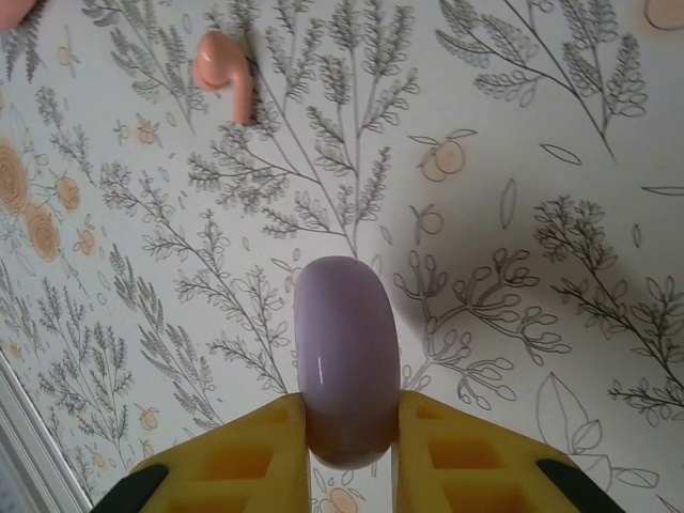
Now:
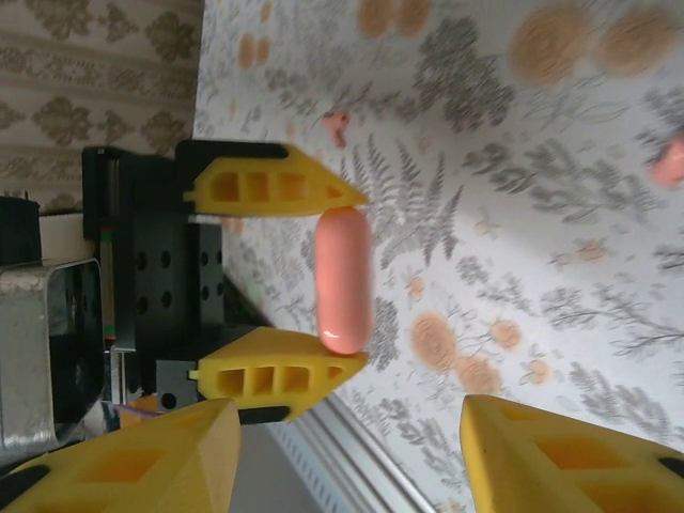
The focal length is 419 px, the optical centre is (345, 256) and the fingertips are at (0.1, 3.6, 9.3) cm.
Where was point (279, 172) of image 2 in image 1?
out of view
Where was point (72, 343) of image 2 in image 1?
out of view
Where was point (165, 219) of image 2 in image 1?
out of view
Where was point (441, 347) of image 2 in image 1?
[15, 186]
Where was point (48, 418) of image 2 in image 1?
out of view
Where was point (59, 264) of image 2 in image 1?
out of view
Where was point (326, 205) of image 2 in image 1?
out of view
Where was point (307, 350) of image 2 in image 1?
out of view
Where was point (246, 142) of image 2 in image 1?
out of view
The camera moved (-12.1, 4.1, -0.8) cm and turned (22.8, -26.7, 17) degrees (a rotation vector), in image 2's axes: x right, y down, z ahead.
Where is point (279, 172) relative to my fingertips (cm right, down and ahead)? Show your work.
In image 1: out of view, so can't triangulate
Estimated depth ≈ 15.2 cm
Right of the camera = (x - centre x) × depth / focal length = (279 - 345) × 15.2 / 419 = -2.4 cm
Down from the camera = (y - centre y) × depth / focal length = (172 - 256) × 15.2 / 419 = -3.0 cm
Offset = (right, down, depth) - fingertips = (-2.4, -3.0, 15.2) - (0.1, 3.6, 9.3) = (-2.5, -6.6, 5.9) cm
Between the fingers? no
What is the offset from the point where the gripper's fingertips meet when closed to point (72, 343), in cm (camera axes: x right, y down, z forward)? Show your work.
In image 1: out of view, so can't triangulate
Estimated depth ≈ 10.6 cm
Right of the camera = (x - centre x) × depth / focal length = (72 - 345) × 10.6 / 419 = -6.9 cm
Down from the camera = (y - centre y) × depth / focal length = (343 - 256) × 10.6 / 419 = 2.2 cm
Offset = (right, down, depth) - fingertips = (-6.9, 2.2, 10.6) - (0.1, 3.6, 9.3) = (-7.0, -1.4, 1.3) cm
Between the fingers? no
